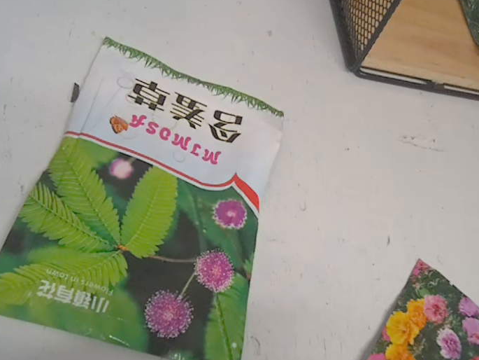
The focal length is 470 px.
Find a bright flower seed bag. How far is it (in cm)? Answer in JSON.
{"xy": [127, 251], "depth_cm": 20.9}
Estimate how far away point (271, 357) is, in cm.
21.2
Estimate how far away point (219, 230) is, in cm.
23.1
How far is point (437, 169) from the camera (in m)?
0.31
